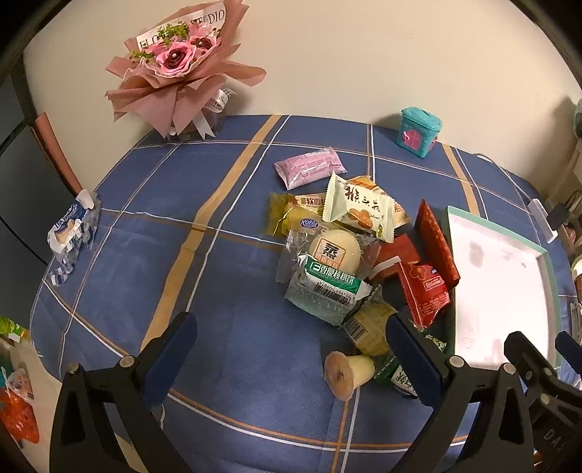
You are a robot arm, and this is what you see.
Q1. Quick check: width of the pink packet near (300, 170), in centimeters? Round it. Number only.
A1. 5

